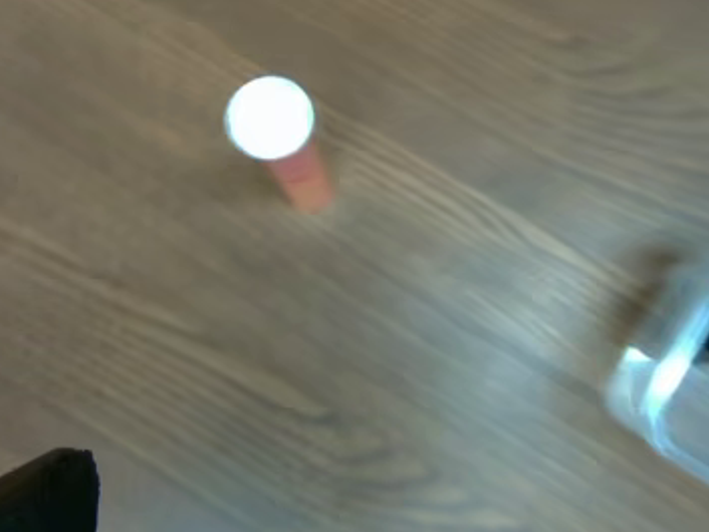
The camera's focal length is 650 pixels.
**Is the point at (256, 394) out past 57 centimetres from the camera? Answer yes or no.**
No.

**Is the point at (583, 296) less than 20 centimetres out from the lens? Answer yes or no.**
No.

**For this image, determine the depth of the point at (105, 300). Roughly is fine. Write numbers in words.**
Forty-one centimetres.

